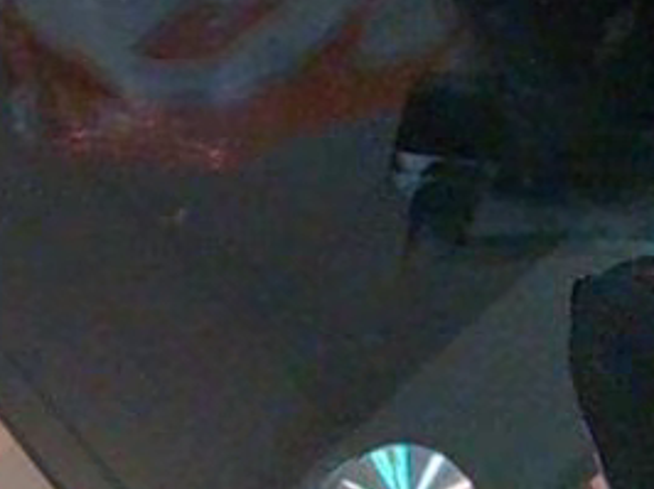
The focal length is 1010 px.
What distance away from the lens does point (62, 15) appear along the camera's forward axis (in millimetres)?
252

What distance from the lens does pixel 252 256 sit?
227 mm

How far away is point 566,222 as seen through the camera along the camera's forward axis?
0.236 meters

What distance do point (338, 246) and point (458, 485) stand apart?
0.187 ft

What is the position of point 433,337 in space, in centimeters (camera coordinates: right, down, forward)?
(2.2, 2.0, 22.3)

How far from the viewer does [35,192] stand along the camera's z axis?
230mm

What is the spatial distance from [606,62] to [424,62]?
44mm

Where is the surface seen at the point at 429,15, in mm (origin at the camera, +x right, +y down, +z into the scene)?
(25, -58, 259)

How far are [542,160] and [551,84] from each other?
2.2 centimetres

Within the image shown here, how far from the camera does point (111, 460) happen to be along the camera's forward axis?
0.208 metres

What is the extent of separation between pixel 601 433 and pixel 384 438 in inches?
4.46

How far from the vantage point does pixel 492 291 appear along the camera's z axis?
0.228m

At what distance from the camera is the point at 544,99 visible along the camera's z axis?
25.0 cm

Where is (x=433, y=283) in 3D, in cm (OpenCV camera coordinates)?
(2.3, 0.9, 22.8)

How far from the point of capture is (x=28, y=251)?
22.4 cm

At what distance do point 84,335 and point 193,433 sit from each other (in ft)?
0.107

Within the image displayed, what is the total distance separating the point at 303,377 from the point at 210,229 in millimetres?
40

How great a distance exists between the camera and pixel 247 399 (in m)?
0.214
